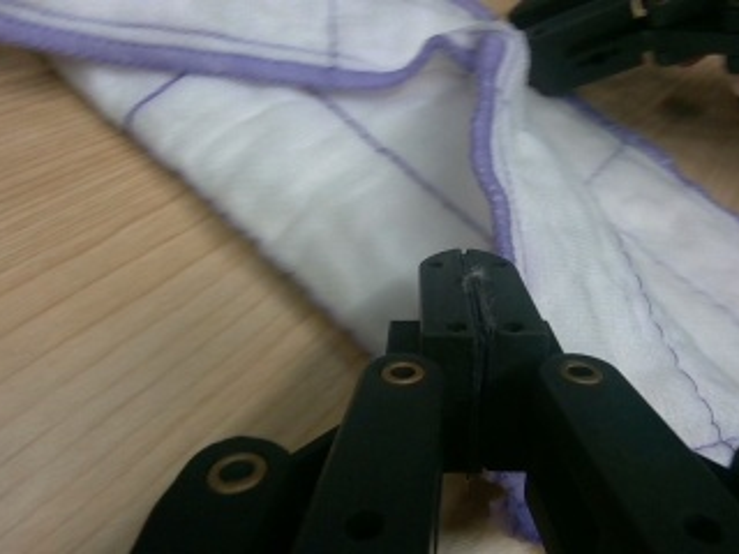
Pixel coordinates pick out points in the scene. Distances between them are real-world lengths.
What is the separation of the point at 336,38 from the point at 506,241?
0.285 ft

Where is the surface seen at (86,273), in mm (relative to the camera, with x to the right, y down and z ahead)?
(-66, -1, 123)

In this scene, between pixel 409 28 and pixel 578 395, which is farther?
pixel 409 28

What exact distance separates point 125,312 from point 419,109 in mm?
96

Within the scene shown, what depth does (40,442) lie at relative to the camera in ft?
0.343

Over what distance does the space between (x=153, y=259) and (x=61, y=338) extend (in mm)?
26

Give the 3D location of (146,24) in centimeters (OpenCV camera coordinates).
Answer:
(-5.8, -6.7, 13.8)

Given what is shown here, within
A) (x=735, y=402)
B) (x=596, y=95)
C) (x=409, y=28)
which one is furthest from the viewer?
(x=596, y=95)

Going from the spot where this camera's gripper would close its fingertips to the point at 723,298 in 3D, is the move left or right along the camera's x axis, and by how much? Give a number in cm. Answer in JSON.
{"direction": "right", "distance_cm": 8.8}

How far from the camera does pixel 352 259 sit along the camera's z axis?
11.7 cm

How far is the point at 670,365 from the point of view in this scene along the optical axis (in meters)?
0.109

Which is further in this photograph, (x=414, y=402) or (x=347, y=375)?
(x=347, y=375)

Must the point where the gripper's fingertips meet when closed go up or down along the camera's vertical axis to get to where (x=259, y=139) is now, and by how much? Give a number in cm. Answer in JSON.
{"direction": "up", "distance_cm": 4.4}

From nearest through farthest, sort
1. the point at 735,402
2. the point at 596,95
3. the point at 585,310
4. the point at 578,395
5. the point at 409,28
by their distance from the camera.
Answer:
the point at 578,395, the point at 585,310, the point at 735,402, the point at 409,28, the point at 596,95

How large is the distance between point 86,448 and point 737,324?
0.560 feet

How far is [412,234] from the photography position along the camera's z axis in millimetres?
120

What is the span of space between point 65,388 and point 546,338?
0.098 m

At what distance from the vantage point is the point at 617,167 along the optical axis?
0.164 metres

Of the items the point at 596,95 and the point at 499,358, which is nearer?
the point at 499,358

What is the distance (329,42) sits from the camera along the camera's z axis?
0.479 feet

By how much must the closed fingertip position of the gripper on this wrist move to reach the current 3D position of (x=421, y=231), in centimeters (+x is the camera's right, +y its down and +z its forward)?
(-0.8, -1.8, 0.8)

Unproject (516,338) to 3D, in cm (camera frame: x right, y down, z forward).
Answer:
(2.2, 0.9, 7.4)

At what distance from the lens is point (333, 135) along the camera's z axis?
141 millimetres

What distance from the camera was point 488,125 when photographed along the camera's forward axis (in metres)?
0.111

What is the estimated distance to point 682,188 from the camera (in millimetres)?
164

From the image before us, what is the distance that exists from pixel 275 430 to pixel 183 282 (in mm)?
43

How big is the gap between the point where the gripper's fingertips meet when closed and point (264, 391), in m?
0.047
